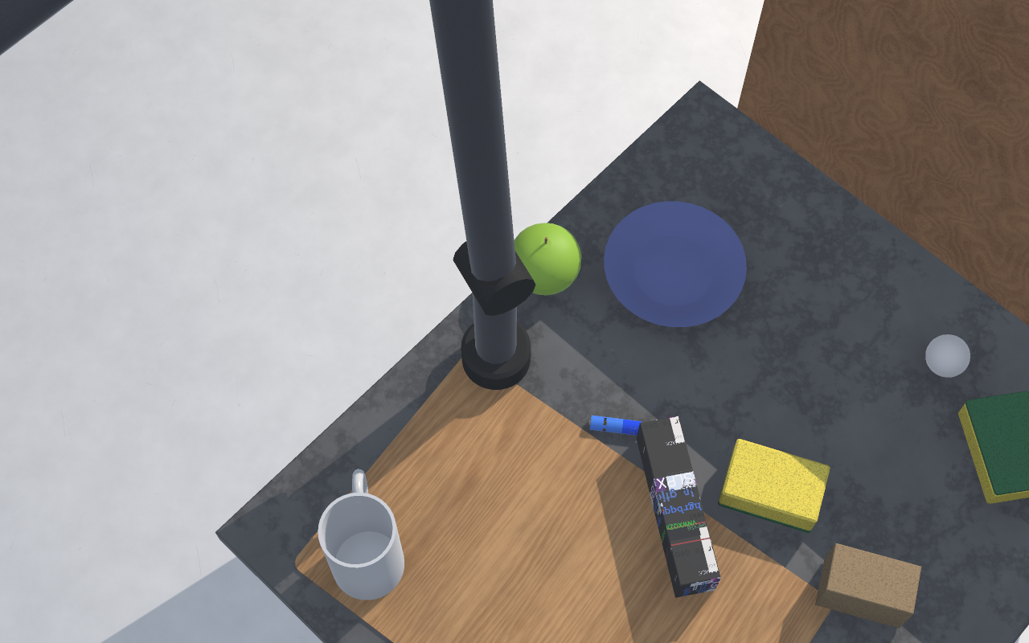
From where the picture was taken, pixel (984, 557) is about 1.4 m away.
Measured in 3D, the distance from pixel (183, 8) to the mug at (362, 541) is 1.3 m.
In camera coordinates, the sponge at (999, 444) has a depth of 1.4 m.
From the viewpoint of this photo, the plate at (674, 264) is 1.5 m away.
In terms of distance to the camera, between pixel (183, 8) and pixel (600, 423) the larger belongs to pixel (183, 8).
